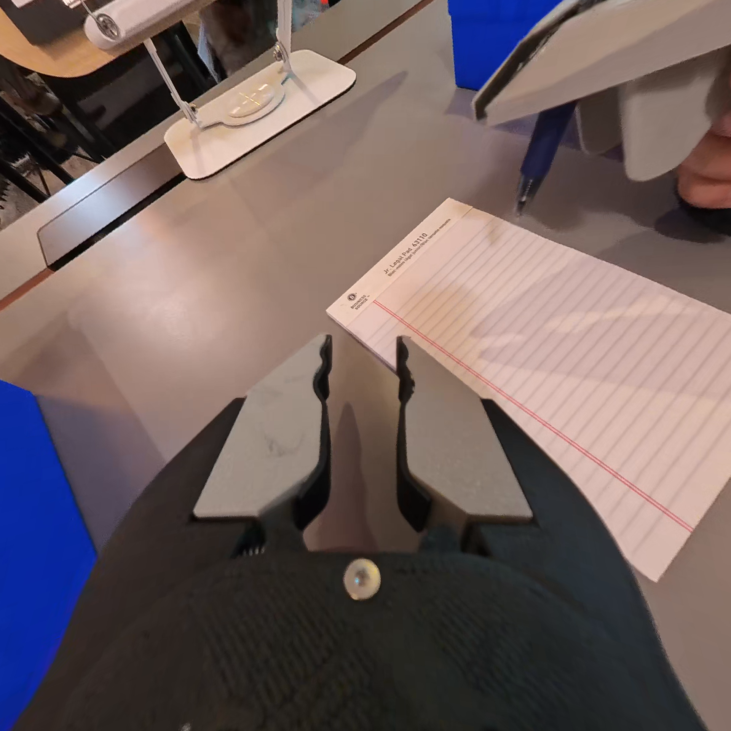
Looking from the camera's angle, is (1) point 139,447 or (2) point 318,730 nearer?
(2) point 318,730

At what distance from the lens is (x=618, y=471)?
0.136 meters

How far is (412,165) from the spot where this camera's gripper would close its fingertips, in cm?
19.7

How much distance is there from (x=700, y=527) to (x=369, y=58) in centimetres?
51.5

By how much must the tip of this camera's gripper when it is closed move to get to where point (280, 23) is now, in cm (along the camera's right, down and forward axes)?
(-9.6, -37.2, 19.4)

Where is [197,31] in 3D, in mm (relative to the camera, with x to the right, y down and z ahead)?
(-964, -1914, 1759)

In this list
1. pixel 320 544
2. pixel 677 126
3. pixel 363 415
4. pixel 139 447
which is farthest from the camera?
pixel 139 447

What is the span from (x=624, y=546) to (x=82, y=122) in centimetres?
173.4

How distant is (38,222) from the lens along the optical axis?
0.390 meters

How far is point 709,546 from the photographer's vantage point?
0.119m

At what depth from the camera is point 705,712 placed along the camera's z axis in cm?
10.2

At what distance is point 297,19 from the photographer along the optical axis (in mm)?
2688

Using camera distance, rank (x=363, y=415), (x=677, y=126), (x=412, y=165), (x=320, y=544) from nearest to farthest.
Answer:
(x=677, y=126), (x=320, y=544), (x=363, y=415), (x=412, y=165)

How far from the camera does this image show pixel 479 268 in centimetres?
20.0

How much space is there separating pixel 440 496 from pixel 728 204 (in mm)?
193

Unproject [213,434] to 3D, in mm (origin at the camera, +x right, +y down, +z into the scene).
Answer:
(-40, 18, 81)

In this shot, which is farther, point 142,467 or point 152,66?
point 152,66

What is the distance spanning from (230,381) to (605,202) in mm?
275

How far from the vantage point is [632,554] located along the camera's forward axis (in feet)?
0.404

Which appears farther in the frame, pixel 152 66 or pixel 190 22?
pixel 190 22

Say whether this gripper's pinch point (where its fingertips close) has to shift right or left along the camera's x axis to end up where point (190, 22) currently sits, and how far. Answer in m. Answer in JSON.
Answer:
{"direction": "left", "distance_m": 1.041}

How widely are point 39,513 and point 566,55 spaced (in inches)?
11.84

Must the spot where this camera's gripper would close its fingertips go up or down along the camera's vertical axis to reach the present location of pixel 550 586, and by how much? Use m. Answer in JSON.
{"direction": "down", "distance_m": 0.052}

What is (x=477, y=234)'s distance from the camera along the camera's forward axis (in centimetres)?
21.3

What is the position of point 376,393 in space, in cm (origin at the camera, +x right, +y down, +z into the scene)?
(0.7, 1.7, 18.0)

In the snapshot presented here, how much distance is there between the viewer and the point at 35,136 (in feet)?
6.847
